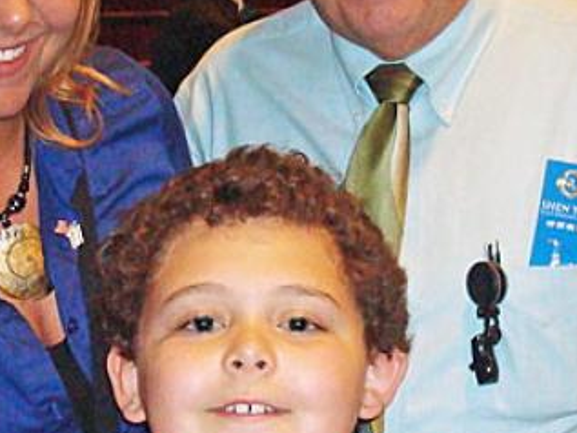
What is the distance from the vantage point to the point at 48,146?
2.03 metres

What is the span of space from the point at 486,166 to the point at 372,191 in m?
0.15

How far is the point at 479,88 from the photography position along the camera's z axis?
2.18 m

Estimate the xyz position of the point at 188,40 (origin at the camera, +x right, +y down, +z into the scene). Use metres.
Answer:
(-0.32, -0.56, 5.42)

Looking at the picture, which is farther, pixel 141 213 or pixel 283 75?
pixel 283 75

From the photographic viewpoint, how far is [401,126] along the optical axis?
7.09 ft

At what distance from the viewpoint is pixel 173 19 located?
5.50 meters

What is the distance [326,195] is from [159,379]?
28 cm

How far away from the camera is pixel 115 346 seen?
1759 mm

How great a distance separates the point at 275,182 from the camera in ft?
5.67

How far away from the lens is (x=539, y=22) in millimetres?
2210

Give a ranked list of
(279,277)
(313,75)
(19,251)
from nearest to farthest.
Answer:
1. (279,277)
2. (19,251)
3. (313,75)

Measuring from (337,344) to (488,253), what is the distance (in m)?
0.53

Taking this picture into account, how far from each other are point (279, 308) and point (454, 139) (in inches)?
23.8

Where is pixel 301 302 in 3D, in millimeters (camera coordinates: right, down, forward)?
(12, 83, 1642)

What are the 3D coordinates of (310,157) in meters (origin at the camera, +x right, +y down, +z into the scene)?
(0.03, -0.08, 2.25)

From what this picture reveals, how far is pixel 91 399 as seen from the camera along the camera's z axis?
1.90 metres

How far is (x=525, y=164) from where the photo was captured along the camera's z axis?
7.01ft

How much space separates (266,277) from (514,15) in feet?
2.38

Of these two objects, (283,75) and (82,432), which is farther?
(283,75)

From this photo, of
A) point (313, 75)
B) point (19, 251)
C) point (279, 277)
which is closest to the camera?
point (279, 277)

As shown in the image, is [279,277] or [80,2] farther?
[80,2]

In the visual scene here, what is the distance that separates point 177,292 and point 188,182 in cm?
14
